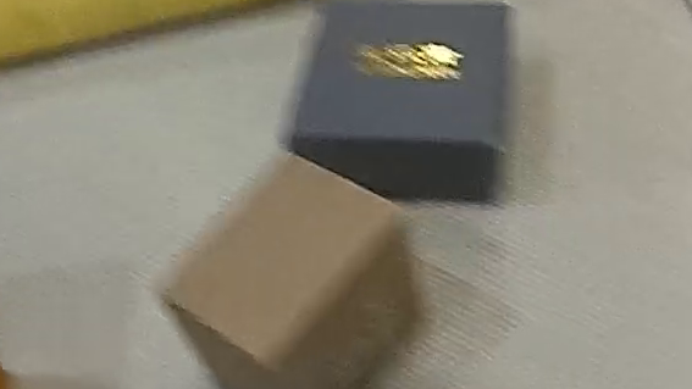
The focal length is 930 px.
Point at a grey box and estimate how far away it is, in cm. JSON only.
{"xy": [400, 104], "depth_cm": 31.0}
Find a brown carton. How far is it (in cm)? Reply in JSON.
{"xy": [292, 296], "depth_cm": 24.1}
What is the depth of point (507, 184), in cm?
32.6
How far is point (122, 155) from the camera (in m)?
0.389
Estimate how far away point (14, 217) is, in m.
0.385
